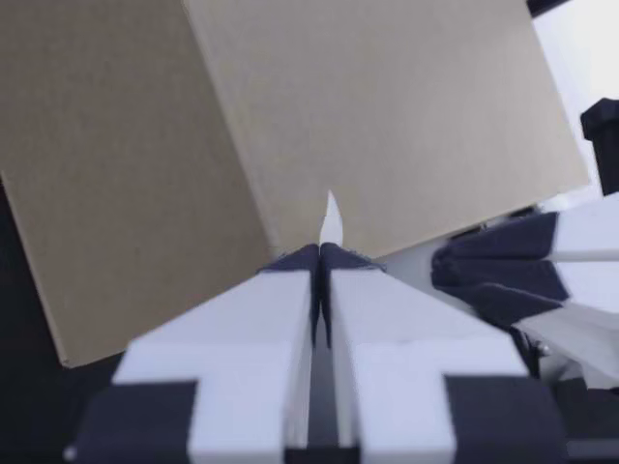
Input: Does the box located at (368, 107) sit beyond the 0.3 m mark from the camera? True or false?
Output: False.
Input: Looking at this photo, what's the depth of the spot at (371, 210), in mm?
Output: 216 mm.
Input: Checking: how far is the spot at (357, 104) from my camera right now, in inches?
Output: 9.1 in.
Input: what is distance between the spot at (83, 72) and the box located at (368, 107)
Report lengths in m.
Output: 0.101 m.
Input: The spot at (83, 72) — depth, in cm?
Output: 20.2 cm.
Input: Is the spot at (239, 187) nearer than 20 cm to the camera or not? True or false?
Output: True.
